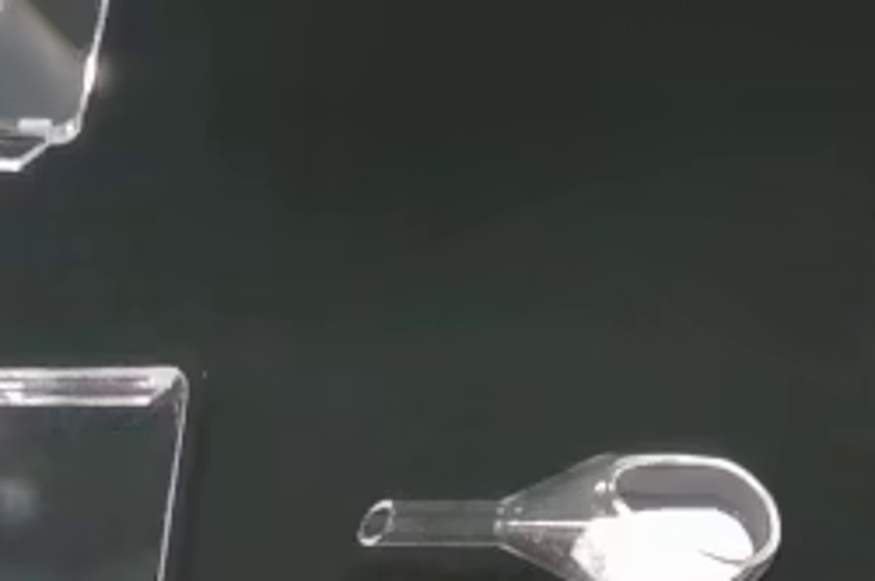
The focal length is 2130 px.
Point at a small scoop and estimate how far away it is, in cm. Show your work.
Position in the image: (610, 523)
Edge pixels: (362, 525), (778, 525)
Size in pixels = 778 - 362 = 416 px
Actual size ≈ 10.7 cm
Depth = focal length × actual size / size in pixels = 2130 × 10.7 / 416 = 54.8 cm
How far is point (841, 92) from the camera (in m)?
0.687
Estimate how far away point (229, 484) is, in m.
0.558
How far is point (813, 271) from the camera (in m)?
0.628
